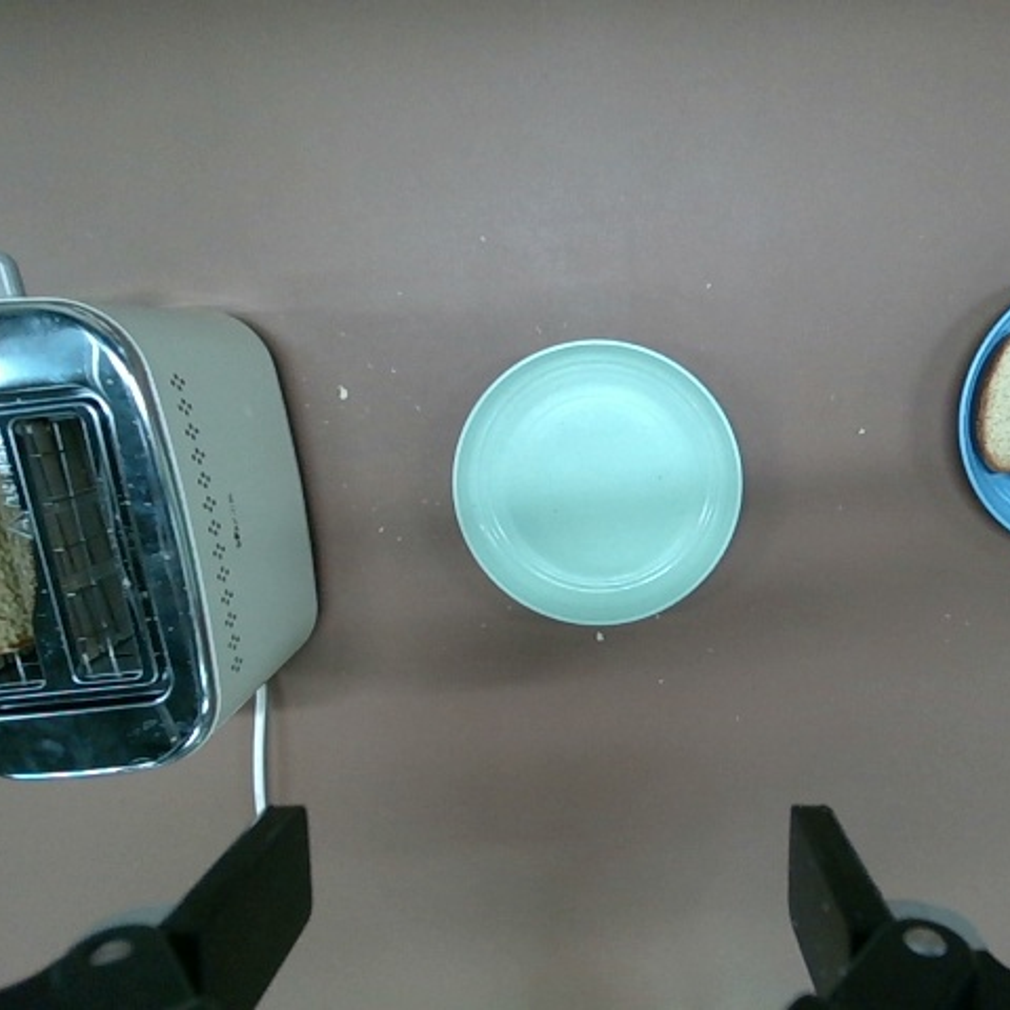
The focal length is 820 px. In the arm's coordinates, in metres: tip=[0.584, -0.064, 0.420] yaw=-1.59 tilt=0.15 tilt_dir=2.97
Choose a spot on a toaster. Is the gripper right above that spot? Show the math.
Toaster: pixel (131, 426)
Where the gripper would land: (602, 462)
Error right in the image ≈ -0.227 m
Error up in the image ≈ 0.053 m
Image right, in the arm's axes = (cos(yaw), sin(yaw)) = (cos(-1.59), sin(-1.59)) = (-0.019, -1.000)
Image up, in the arm's axes = (-sin(yaw), cos(yaw)) = (1.000, -0.019)
Move = error right · image right + error up · image up = -0.227 · (-0.019, -1.000) + 0.053 · (1.000, -0.019) = (0.057, 0.226) m
New position = tip + move = (0.584, -0.064) + (0.057, 0.226) = (0.641, 0.162) m
Length of the move = √(0.057² + 0.226²) = 0.233 m
Lined up (within 0.02 m)? 0.233 ≥ 0.02, so no
